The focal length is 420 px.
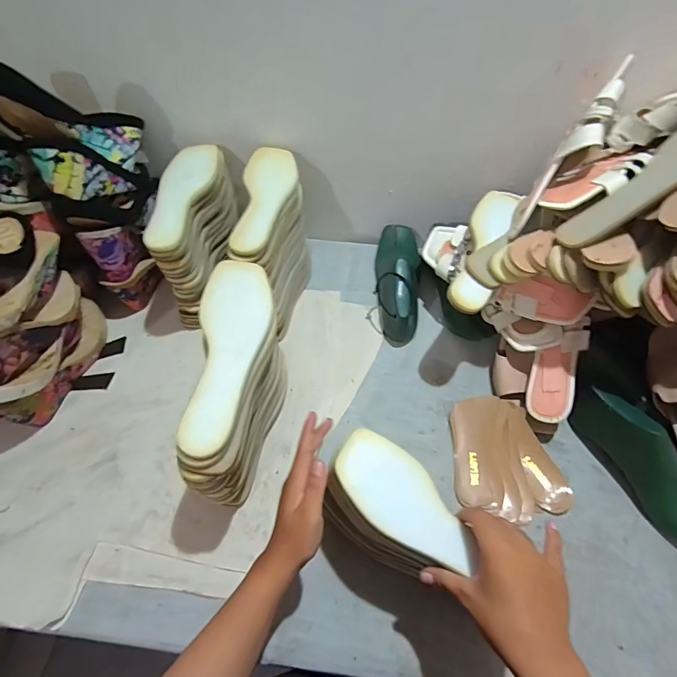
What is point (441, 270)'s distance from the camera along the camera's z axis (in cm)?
66.3

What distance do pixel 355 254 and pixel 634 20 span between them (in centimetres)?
49.8

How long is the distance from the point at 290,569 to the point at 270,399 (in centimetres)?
23.0

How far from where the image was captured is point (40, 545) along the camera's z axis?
1.722 ft

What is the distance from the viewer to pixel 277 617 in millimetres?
483

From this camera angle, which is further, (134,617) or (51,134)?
(51,134)

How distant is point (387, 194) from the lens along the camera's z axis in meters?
0.736

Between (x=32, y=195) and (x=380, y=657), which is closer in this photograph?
(x=380, y=657)

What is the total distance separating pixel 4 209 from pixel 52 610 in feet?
1.696

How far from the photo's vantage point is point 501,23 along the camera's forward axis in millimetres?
553

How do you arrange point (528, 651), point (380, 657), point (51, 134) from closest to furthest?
point (528, 651) < point (380, 657) < point (51, 134)

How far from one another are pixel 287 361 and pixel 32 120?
458mm

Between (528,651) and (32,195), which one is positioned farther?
(32,195)

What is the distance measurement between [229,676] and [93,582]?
0.258 m

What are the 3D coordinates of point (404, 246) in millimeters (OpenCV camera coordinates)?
(126, -175, 793)

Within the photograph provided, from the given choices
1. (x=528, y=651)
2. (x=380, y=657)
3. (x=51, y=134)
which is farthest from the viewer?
(x=51, y=134)

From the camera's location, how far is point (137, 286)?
2.295 ft

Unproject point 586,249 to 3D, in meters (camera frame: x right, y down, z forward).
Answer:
(0.283, -0.101, 0.475)

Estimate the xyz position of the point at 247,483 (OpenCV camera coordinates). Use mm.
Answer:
(-124, 197, 568)

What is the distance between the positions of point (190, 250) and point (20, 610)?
48.8cm

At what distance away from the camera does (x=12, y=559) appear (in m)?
0.514

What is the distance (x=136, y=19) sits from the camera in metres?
0.739

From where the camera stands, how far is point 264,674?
0.460 m
